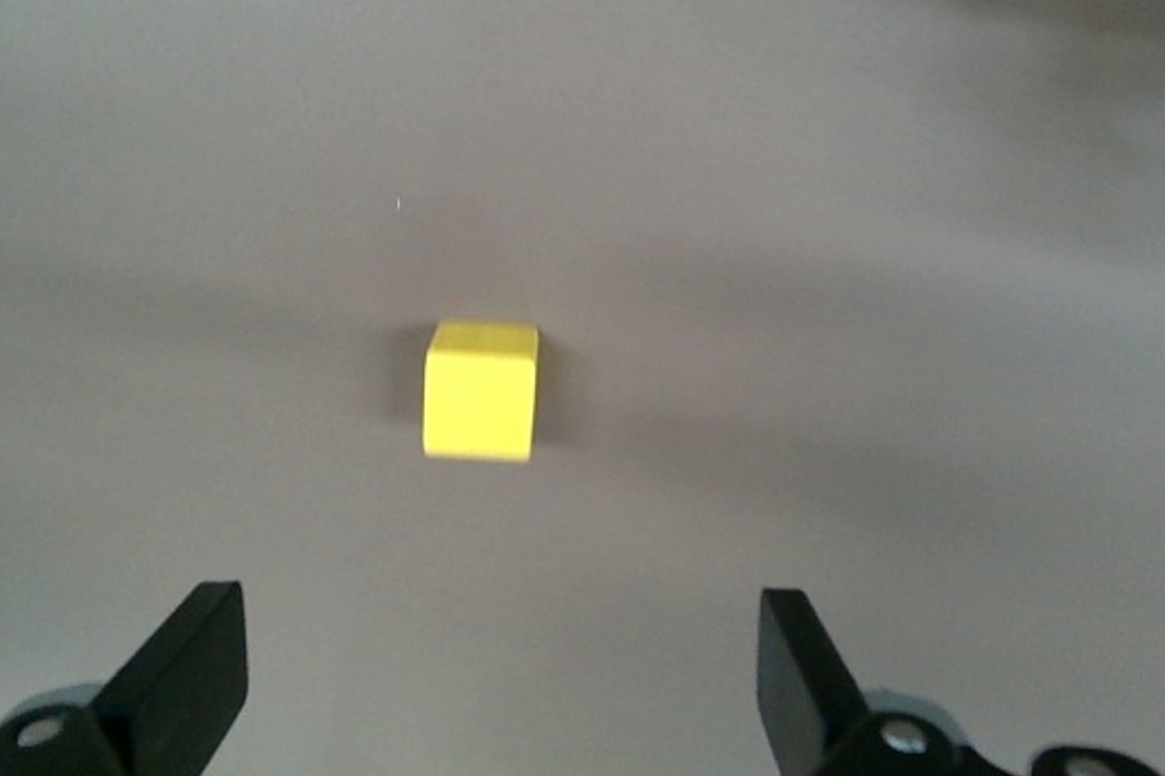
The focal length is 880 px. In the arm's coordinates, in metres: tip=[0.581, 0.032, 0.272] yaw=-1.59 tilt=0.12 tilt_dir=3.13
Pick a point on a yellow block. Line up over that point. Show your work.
Yellow block: pixel (484, 391)
Going straight down, the gripper lands at: (539, 280)
Offset right in the picture ~ -0.024 m
Offset up in the picture ~ -0.039 m
Picture right, in the arm's axes = (cos(yaw), sin(yaw)) = (cos(-1.59), sin(-1.59)) = (-0.019, -1.000)
Picture up, in the arm's axes = (-sin(yaw), cos(yaw)) = (1.000, -0.019)
Move = offset right * picture right + offset up * picture up = -0.024 * (-0.019, -1.000) + (-0.039) * (1.000, -0.019) = (-0.039, 0.025) m
Target = tip + move = (0.581, 0.032) + (-0.039, 0.025) = (0.542, 0.057) m
Length of the move = sqrt((-0.039)**2 + 0.025**2) = 0.046 m
Lined up before the move (within 0.02 m)? 0.046 >= 0.02, so no
